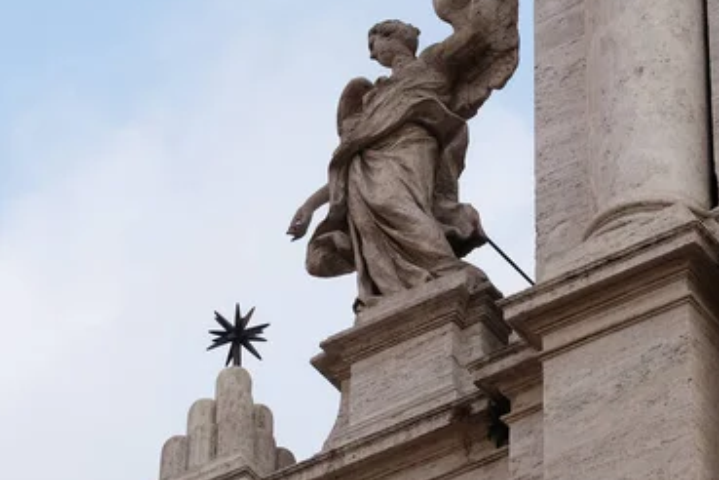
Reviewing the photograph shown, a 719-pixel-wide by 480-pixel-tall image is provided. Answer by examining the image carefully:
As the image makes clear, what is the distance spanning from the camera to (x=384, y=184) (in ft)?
66.3

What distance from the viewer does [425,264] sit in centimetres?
1993

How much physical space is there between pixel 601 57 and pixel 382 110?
5.86 feet

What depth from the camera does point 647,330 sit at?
17.8 meters

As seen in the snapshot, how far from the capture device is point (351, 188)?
2036 cm

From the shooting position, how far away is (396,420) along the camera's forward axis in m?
19.0

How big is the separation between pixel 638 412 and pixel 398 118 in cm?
347

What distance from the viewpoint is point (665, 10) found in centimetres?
1919

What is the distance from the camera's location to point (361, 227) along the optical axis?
20.2 meters

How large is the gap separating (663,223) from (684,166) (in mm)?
603

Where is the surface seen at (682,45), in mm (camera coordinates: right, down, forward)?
(1506, -903, 19080)

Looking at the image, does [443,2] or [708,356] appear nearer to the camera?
[708,356]

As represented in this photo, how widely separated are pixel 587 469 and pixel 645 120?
201 centimetres

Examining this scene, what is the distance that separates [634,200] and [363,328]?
1820mm

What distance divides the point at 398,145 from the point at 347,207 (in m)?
0.41

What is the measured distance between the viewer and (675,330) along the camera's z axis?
1766cm

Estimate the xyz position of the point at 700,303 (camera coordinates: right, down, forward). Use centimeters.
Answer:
(148, 27, 1777)

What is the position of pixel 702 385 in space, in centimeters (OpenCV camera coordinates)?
(146, 62, 1749)

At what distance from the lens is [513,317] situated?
18.1 m
